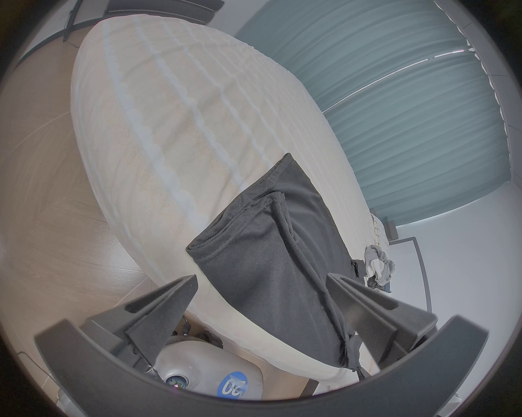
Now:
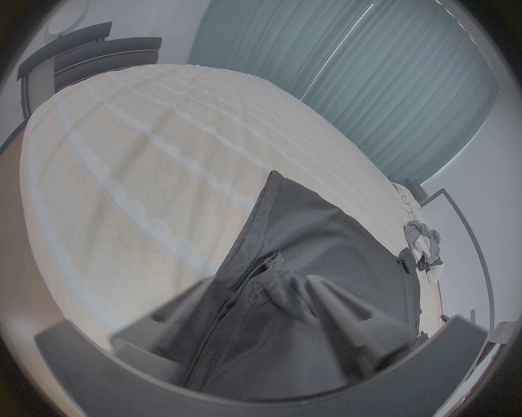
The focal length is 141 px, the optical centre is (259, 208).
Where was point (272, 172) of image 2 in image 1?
[287, 153]
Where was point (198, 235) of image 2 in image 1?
[242, 165]
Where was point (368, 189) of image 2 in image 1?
[347, 203]
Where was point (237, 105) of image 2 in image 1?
[275, 98]
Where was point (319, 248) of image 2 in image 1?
[302, 209]
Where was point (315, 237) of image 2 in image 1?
[301, 201]
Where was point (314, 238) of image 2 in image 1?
[300, 201]
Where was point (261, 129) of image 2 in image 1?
[287, 123]
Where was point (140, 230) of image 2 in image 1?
[211, 146]
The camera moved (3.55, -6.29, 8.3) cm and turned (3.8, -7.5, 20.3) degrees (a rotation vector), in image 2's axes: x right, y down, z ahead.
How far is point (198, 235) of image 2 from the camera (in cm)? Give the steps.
Match in image 1: (242, 165)
Lens distortion: small
With the camera's turn undone = (242, 165) rotated by (-3.8, 7.5, -20.3) degrees = (248, 180)
Disparity in y = 180 − 235 = -55 px
Pixels from centre = 180 − 208 = -28 px
Depth = (focal length × move down − pixels from centre × move ahead) / disparity = (141 × (-6.29) − (-28) × 8.3) / (-55) = (-886.89 − (-232.4)) / (-55) = -654.49 / (-55) = 11.9 cm
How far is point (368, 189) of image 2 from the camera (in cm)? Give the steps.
Match in image 1: (347, 203)
Lens distortion: too large to triangulate
Depth by eye ≈ 42.5 cm
